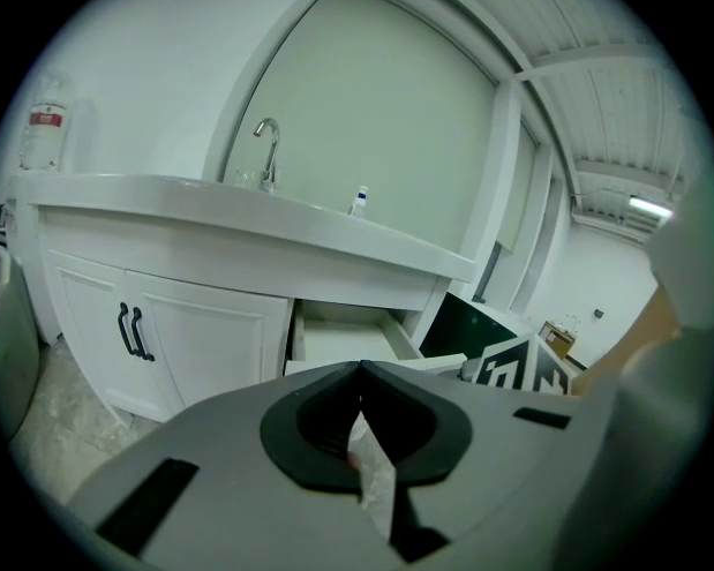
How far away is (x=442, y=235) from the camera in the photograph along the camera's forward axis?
41.94 inches

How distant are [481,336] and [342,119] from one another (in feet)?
3.393

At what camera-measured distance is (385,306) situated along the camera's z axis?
0.334 meters

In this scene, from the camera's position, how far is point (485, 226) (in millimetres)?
1001

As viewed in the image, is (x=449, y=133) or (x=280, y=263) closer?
(x=280, y=263)

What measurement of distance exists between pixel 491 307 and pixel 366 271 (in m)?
2.077

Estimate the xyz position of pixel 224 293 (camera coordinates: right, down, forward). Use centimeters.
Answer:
(-19.8, 1.3, 22.4)

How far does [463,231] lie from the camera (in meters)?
1.115

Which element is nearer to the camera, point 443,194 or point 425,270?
point 425,270

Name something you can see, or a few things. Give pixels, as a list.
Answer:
- open drawer (337, 343)

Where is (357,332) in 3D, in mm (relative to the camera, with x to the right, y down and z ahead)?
(0, 121, 436)

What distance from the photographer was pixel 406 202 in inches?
35.04

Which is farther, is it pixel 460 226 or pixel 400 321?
pixel 460 226

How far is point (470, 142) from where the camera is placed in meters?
0.853

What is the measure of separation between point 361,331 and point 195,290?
366mm

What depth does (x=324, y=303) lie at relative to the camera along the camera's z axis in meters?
0.410

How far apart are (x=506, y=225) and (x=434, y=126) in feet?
3.999

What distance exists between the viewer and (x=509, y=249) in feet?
4.872
